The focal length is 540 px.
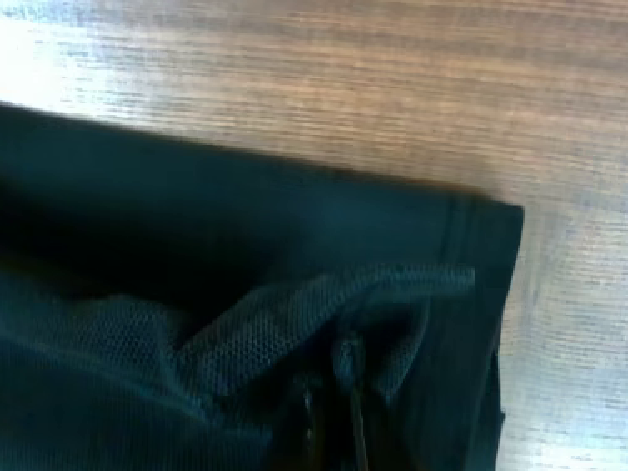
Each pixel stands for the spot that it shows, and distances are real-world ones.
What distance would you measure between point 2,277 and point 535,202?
16.8cm

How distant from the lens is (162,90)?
0.551 feet

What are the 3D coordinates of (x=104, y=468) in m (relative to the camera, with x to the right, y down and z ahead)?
(-0.067, 0.075, 0.180)

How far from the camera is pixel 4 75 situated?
173 millimetres

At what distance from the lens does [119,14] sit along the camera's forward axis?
0.165 metres

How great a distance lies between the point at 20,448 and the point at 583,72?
212mm

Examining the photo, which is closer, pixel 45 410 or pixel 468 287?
pixel 468 287

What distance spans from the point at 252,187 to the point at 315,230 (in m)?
0.024

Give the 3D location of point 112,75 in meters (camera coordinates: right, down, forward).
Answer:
(-0.062, -0.050, 0.169)

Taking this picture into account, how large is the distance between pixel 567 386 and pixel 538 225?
55 mm

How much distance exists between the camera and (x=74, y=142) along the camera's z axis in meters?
0.174

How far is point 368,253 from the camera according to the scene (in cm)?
16.8

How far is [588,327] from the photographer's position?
16.9 cm

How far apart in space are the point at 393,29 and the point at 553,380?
123 mm

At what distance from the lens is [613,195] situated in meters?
0.159

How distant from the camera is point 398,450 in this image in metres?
0.069

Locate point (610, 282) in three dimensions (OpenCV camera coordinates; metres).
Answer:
(0.094, 0.015, 0.165)

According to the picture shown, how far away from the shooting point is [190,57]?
0.165 m
